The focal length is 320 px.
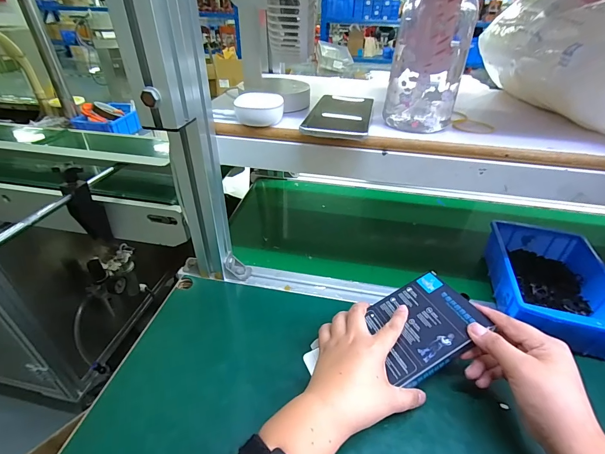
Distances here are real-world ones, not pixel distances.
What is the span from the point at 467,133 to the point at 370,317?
0.811 ft

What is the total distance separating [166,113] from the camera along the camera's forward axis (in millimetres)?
298

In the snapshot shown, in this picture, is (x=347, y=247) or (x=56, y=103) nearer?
(x=347, y=247)

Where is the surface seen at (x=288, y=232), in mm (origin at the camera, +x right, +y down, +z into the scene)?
(-41, 16, 910)

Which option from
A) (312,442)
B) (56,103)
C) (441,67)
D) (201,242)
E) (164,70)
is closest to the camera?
(312,442)

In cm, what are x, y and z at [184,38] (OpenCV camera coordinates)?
(-11.1, -17.8, 30.0)

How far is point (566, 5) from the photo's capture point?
0.393 metres

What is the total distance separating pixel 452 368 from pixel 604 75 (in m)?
0.357

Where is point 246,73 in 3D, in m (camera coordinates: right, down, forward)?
(-0.077, -0.210, 0.434)

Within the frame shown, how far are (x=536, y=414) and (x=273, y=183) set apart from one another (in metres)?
0.643

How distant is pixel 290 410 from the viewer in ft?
0.908

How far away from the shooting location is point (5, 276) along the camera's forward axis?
27.14 inches

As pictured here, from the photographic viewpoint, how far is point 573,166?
0.336 meters

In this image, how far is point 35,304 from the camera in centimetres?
79.5

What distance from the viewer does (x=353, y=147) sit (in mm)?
370

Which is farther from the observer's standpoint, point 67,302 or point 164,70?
point 67,302

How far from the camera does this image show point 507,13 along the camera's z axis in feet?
1.625

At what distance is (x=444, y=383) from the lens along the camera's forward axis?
365 millimetres

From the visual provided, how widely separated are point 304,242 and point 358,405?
65.6 cm

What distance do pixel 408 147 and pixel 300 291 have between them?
250mm

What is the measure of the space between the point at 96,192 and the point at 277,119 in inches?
14.96

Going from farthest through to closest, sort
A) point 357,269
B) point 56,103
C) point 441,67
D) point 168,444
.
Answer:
point 56,103
point 357,269
point 441,67
point 168,444

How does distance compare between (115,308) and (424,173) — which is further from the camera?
(115,308)
